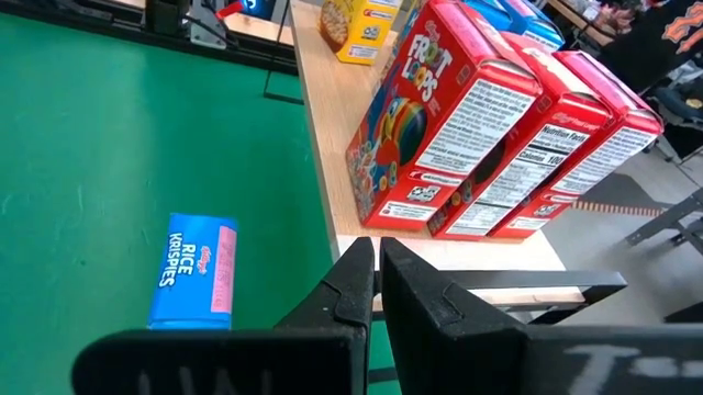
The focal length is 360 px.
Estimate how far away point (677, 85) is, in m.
3.465
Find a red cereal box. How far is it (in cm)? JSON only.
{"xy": [631, 131], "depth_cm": 20.2}
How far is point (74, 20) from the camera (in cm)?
47.0
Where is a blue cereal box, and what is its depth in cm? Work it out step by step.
Pixel: (191, 305)
Endpoints: (160, 271), (233, 276)
Size in the image = sqrt((233 - 160)^2 + (276 - 271)^2) = 73 px
Physical size ≈ 3.8 cm
Depth = focal length * physical size / size in the image = 360 * 3.8 / 73 = 18.7 cm
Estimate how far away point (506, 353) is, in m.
0.038
